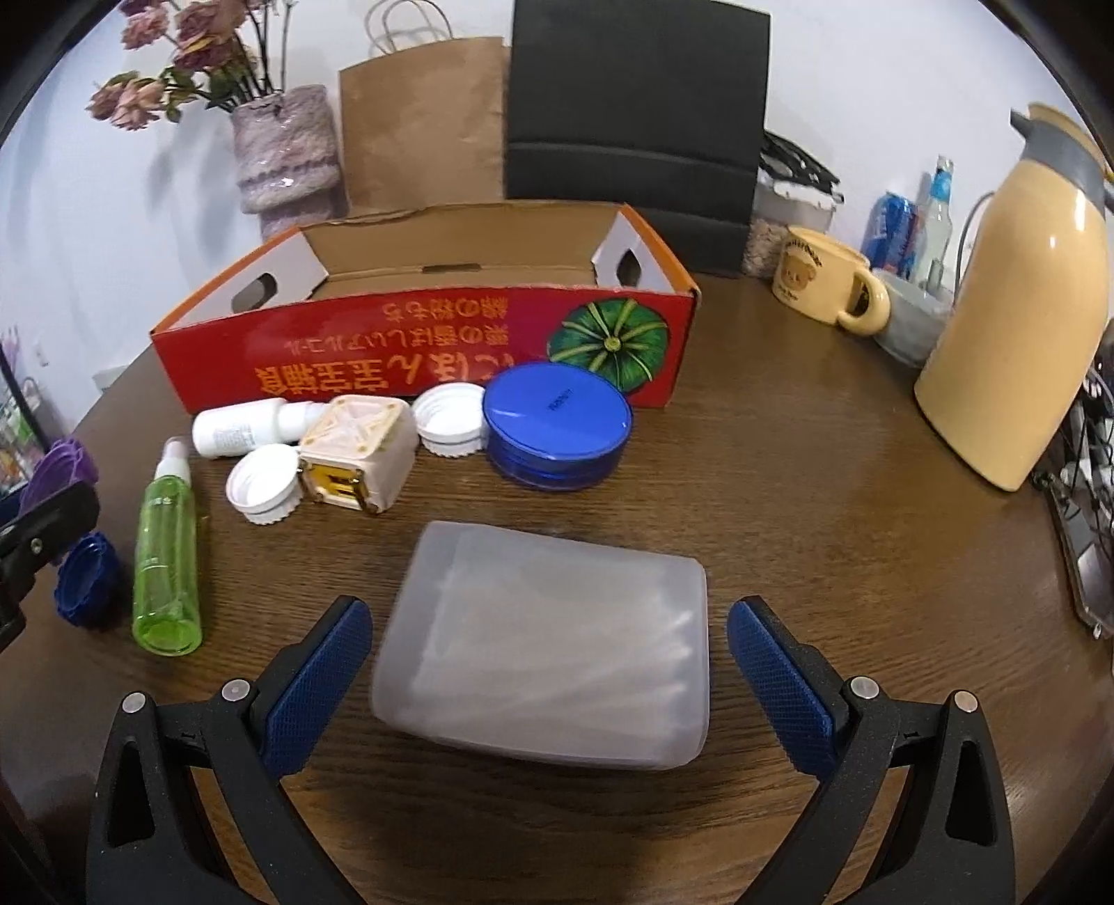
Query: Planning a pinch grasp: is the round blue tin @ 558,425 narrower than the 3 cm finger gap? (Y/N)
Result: N
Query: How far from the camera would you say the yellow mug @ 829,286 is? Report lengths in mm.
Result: Its depth is about 320 mm.
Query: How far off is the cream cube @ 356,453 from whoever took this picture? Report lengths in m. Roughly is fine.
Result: About 0.15 m.
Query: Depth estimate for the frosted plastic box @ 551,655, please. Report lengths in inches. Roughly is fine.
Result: It's 4 in away.
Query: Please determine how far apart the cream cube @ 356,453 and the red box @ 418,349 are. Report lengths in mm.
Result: I get 69 mm.
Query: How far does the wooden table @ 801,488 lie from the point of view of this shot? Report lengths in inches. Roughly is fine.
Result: Maybe 8 in.
